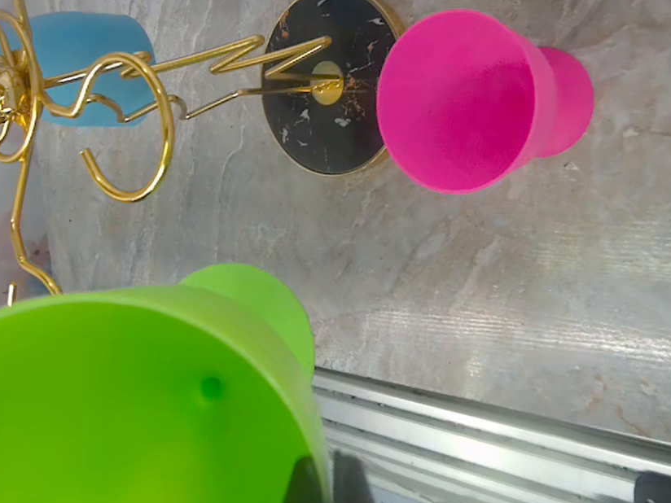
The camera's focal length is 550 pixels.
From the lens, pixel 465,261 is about 45.6 cm away.
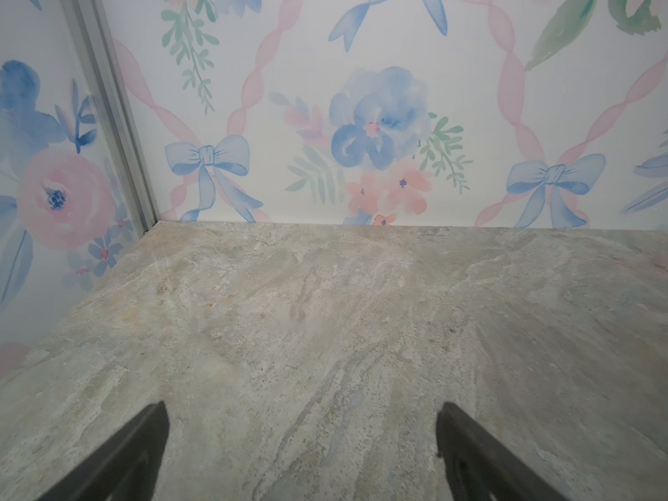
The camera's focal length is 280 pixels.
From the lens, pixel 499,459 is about 7.3 cm away.
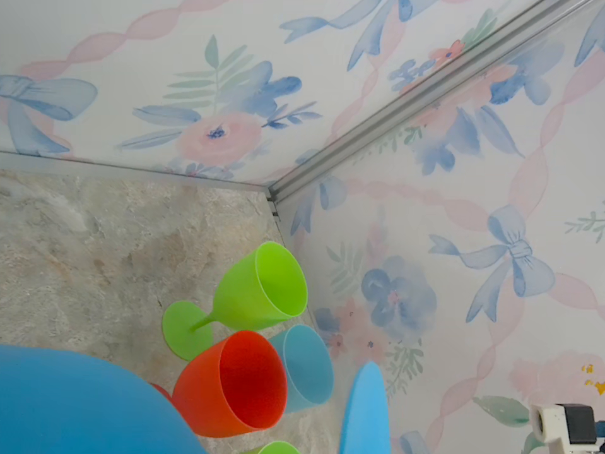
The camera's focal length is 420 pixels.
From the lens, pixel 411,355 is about 73.6 cm away.
